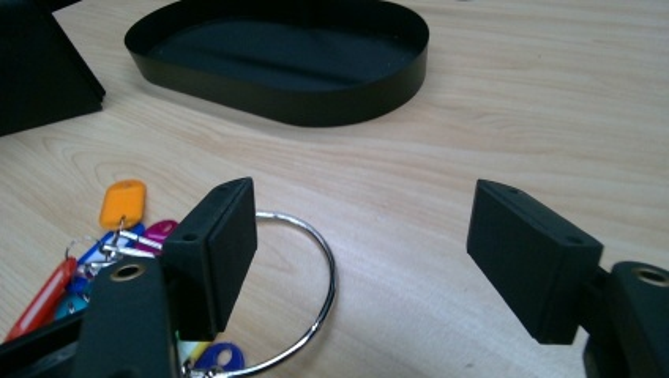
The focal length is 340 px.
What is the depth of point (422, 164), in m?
0.21
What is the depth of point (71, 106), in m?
0.28
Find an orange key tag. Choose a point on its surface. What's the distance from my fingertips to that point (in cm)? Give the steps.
Where the fingertips would meet: at (361, 208), depth ≈ 11.2 cm
Orange key tag: at (122, 213), depth ≈ 19.2 cm
Ahead = object depth - fingertip depth = 19.2 - 11.2 = 8.0 cm
Right of the fingertips ≈ -12.8 cm
Down from the fingertips ≈ 0.7 cm
Distance = √(ahead² + right² + down²) = √(8.0² + (-12.8)² + 0.7²) = 15.1 cm
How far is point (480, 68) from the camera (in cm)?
27.2
